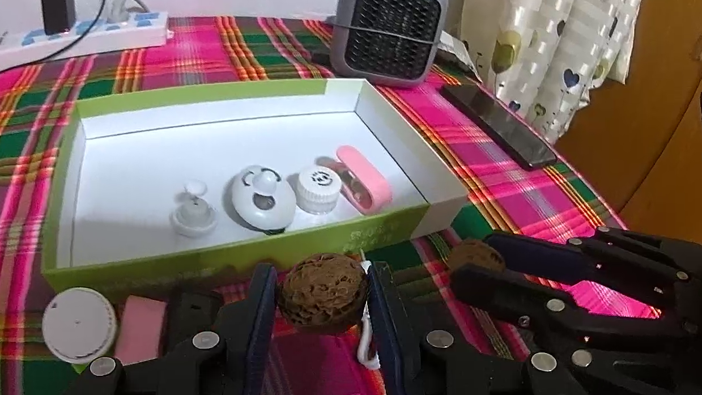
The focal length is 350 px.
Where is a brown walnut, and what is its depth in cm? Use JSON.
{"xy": [323, 295], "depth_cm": 10.7}
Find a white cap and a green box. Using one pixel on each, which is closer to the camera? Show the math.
White cap: pixel (318, 189), depth ≈ 21.0 cm
Green box: pixel (229, 258), depth ≈ 15.3 cm
Compare the depths: 15.3 < 21.0
Answer: green box
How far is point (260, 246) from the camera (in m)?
0.155
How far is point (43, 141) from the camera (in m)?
0.216
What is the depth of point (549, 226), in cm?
25.8
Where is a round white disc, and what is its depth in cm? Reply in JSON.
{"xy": [77, 324], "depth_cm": 10.6}
